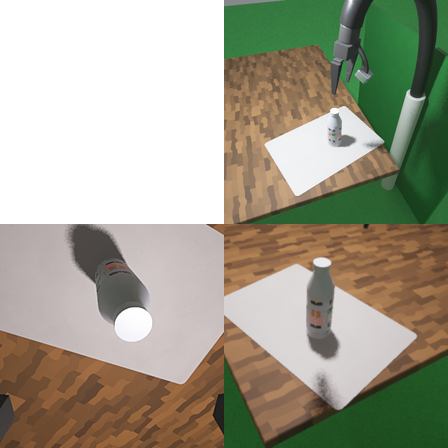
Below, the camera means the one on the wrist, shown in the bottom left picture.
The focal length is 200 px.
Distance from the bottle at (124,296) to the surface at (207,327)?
0.247 m
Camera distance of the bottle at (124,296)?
0.174 m
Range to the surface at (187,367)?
0.402 m
